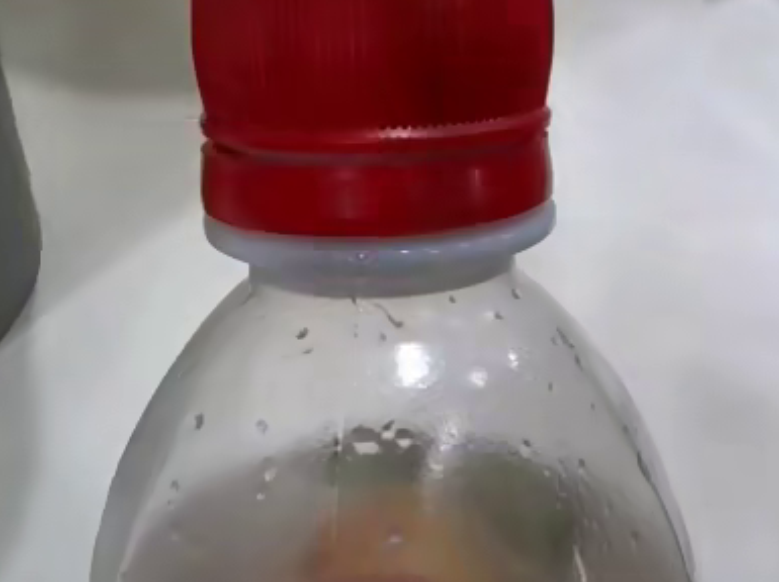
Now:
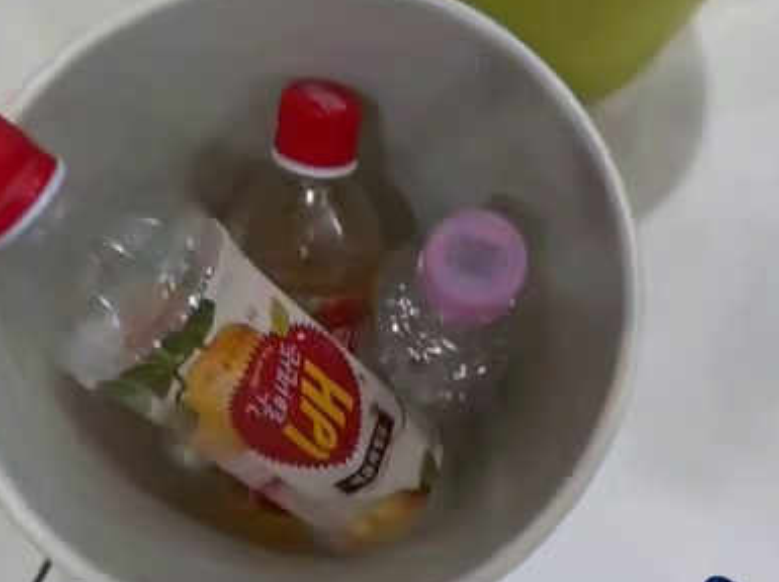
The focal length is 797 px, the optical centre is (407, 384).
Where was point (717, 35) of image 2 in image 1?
out of view
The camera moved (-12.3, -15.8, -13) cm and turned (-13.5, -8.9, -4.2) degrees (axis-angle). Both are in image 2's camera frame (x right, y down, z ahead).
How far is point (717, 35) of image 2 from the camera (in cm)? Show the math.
Same point in image 1: out of view, so can't triangulate
Estimated depth ≈ 50.5 cm
